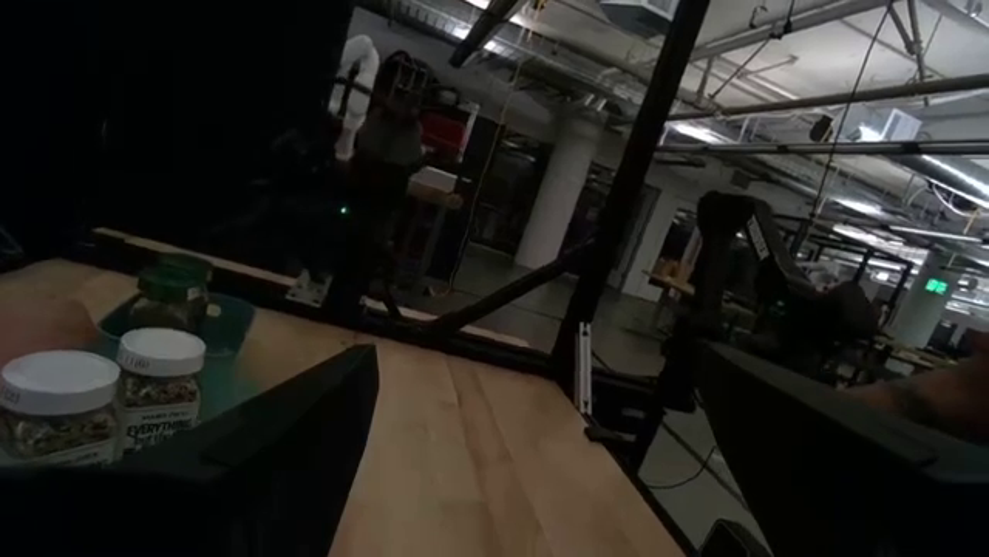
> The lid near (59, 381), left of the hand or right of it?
left
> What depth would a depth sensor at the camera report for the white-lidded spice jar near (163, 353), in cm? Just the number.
29.6
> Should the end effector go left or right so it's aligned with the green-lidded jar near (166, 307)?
left
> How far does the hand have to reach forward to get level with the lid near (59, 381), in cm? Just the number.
11.1
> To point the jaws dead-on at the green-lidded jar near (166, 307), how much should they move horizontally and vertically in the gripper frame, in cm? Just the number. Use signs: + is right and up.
(-28.8, -10.5)
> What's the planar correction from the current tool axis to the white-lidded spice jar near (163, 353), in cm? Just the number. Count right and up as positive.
(-21.0, -8.5)
